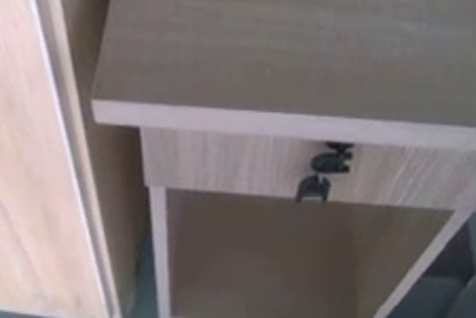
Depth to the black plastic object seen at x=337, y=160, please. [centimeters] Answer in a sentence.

The camera sees the black plastic object seen at x=337, y=160 at a depth of 49.8 centimetres.

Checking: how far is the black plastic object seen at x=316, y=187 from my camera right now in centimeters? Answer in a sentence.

The camera's distance to the black plastic object seen at x=316, y=187 comes out to 52.4 centimetres.

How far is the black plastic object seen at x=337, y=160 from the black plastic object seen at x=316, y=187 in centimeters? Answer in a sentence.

The distance separating the black plastic object seen at x=337, y=160 and the black plastic object seen at x=316, y=187 is roughly 3.5 centimetres.

